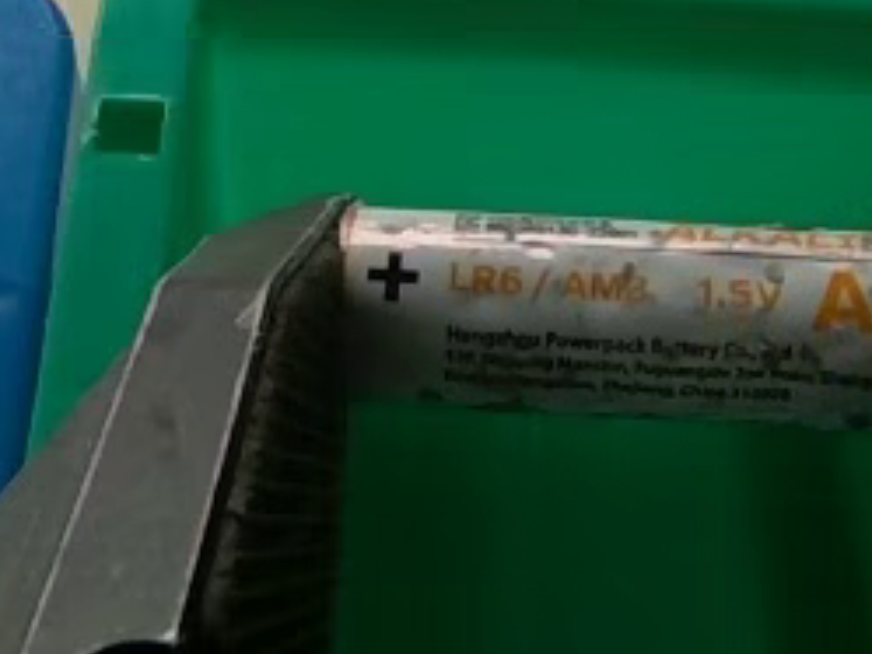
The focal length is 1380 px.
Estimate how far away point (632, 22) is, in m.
0.164
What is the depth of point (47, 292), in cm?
14.3
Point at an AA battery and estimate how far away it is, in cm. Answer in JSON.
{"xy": [695, 316], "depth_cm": 9.4}
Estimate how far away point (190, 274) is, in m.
0.085
